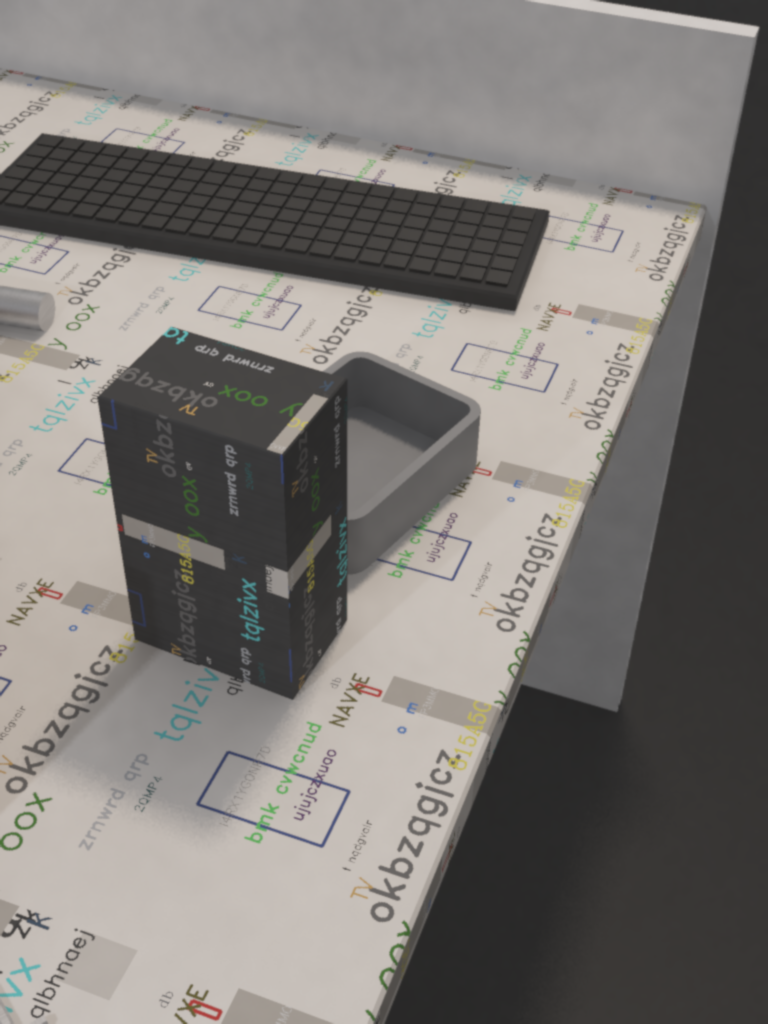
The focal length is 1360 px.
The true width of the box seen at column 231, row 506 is 0.116 meters.
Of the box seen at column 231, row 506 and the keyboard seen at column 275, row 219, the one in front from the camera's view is the box.
